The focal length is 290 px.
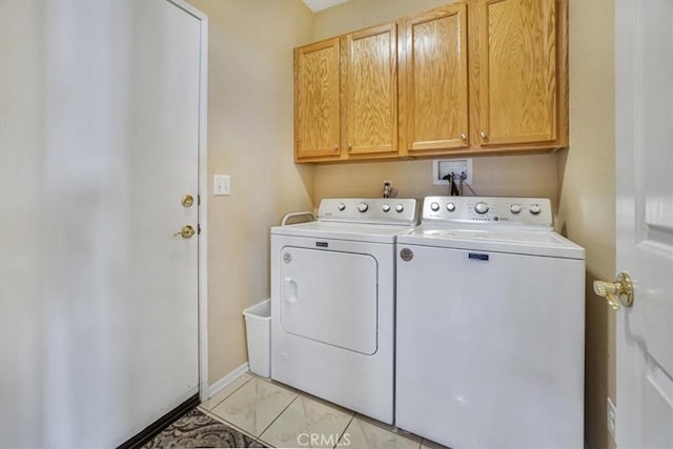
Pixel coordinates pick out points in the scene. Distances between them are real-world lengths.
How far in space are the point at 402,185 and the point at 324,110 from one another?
79 cm

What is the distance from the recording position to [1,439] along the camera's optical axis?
3.15 ft

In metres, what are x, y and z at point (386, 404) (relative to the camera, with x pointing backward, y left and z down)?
(-1.43, -0.24, 0.88)

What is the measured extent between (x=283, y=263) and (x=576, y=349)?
1.38 m

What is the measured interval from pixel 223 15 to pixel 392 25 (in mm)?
1030

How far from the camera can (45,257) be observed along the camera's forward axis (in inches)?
41.0

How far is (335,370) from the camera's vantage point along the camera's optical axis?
5.14ft

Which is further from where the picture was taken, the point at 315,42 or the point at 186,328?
the point at 315,42

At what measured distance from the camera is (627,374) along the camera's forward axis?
0.60 m

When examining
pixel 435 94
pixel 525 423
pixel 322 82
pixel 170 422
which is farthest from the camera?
pixel 322 82

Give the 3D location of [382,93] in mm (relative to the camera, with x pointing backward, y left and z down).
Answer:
(-1910, -298, -857)

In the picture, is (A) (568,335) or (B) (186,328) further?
(B) (186,328)

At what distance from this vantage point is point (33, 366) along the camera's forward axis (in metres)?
1.03

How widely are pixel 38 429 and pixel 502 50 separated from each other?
263 centimetres

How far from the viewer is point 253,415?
1.52m

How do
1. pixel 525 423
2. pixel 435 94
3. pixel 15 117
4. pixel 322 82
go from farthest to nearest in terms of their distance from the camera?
pixel 322 82 > pixel 435 94 > pixel 525 423 > pixel 15 117

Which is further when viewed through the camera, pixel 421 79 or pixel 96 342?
pixel 421 79

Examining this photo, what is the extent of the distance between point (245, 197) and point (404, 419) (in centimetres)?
149

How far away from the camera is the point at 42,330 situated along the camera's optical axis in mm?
1044

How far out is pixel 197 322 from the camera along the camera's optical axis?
1610 mm

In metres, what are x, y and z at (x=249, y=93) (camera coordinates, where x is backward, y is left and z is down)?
(-1.87, 0.55, -0.84)

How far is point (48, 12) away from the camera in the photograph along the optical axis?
1.03 metres

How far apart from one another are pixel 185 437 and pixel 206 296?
657mm
